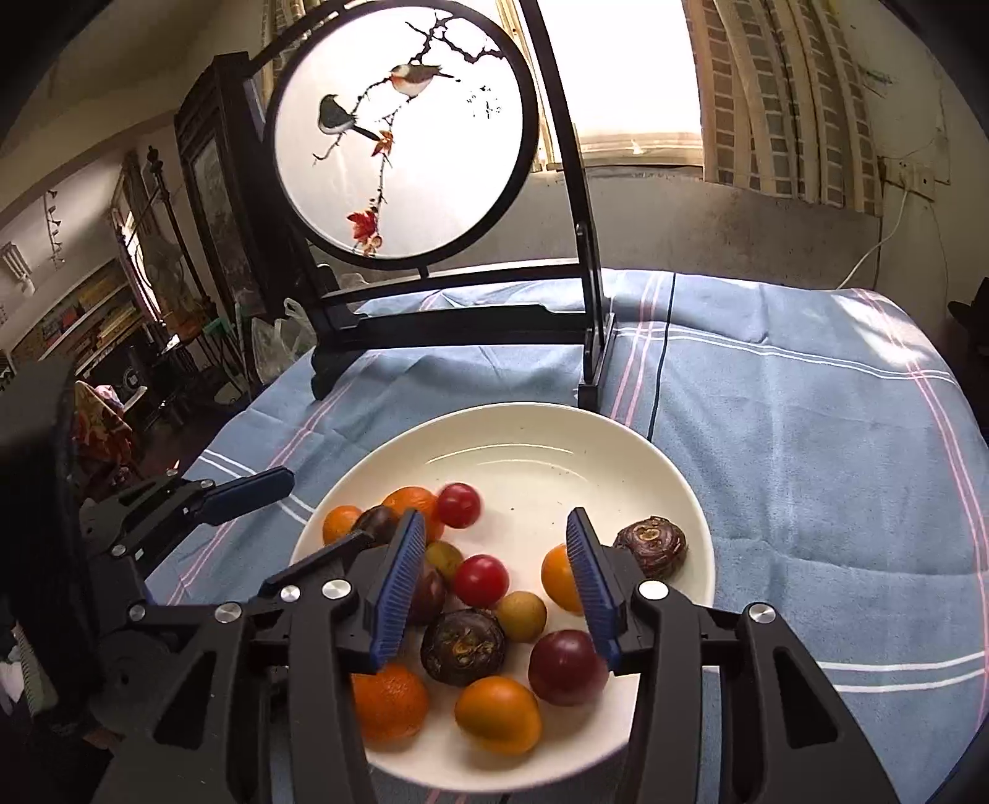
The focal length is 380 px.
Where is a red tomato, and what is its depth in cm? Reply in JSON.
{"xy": [458, 501], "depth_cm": 22.0}
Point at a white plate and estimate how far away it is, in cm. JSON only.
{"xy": [537, 462], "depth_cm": 27.4}
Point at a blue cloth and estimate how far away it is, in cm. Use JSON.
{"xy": [767, 442], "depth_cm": 24.1}
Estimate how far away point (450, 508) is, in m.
0.220
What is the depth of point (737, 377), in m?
0.303
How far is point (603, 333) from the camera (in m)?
0.335
